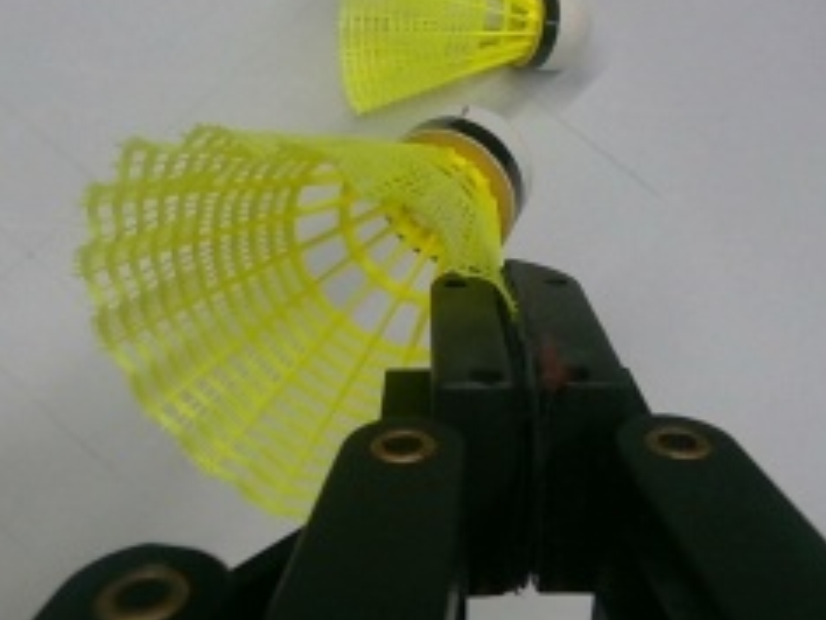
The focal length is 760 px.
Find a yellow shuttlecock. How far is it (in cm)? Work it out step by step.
Position in the image: (446, 19)
Opposite edges: (341, 33), (586, 33)
Apparent span = 586 - 341 = 245 px
True span ≈ 8.2 cm
Distance from the camera = focal length · true span / apparent span = 760 · 8.2 / 245 = 25.4 cm
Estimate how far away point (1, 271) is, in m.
0.231
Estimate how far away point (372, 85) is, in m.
0.251
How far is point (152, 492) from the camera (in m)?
0.218
